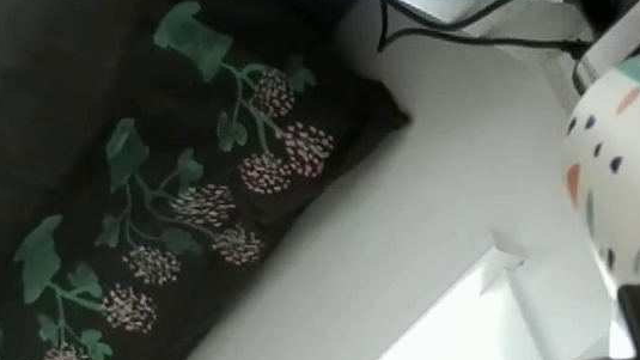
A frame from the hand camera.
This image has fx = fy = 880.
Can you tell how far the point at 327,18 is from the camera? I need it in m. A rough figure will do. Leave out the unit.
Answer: 1.29
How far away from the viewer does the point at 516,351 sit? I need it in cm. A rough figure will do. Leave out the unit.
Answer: 89
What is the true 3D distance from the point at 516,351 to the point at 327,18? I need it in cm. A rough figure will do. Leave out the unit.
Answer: 60
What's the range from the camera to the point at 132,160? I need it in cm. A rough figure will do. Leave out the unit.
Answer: 134
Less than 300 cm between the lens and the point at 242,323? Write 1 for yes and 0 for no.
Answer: 1
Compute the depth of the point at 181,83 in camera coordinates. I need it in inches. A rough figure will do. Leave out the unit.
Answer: 49
